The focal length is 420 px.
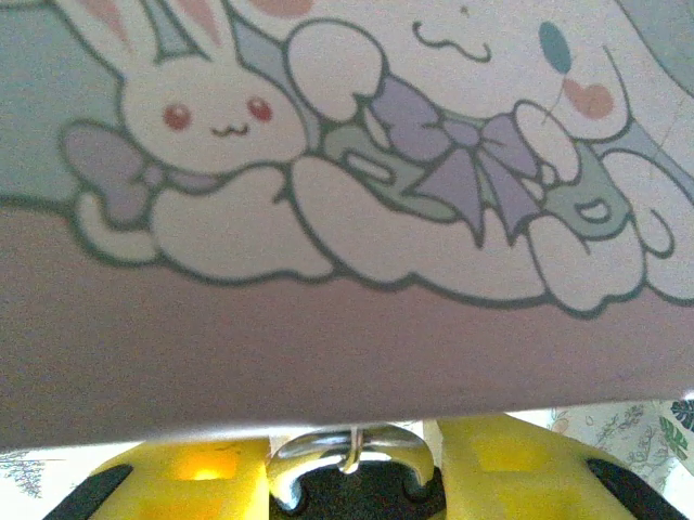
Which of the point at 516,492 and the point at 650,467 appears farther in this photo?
the point at 650,467

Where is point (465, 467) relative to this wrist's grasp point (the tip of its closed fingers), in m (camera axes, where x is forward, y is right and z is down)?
(-0.031, 0.015, -0.003)

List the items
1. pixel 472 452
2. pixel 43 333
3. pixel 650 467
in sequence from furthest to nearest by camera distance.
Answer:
pixel 650 467 > pixel 472 452 > pixel 43 333

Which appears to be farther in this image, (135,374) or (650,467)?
(650,467)

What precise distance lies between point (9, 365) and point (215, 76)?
39 millimetres

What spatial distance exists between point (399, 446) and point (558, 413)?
0.707 feet

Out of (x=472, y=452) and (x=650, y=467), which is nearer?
(x=472, y=452)

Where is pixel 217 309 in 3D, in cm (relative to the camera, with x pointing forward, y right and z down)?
(4.6, -1.5, 0.5)

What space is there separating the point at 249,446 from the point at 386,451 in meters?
0.023

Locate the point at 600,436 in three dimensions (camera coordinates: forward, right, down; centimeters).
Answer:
(26.2, 15.7, 11.0)

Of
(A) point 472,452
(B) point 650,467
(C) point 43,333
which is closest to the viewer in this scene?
(C) point 43,333

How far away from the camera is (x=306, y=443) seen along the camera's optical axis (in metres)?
0.067

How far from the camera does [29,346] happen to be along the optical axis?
44 mm

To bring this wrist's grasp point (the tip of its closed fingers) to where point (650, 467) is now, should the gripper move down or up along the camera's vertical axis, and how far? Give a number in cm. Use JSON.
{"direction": "down", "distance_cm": 11.0}

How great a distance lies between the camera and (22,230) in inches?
1.79

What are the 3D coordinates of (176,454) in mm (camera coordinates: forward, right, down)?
(65, -27, 30)

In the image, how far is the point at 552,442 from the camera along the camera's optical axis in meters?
0.065

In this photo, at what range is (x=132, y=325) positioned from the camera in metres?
0.045

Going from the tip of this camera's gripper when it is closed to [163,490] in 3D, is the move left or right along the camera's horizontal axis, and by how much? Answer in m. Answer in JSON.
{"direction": "left", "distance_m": 0.027}

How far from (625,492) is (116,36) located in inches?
3.35

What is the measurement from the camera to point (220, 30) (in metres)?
0.052

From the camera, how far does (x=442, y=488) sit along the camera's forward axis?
0.191ft

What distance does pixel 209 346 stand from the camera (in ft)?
0.149

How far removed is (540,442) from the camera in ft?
0.213

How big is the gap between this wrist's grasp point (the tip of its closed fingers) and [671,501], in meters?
0.354
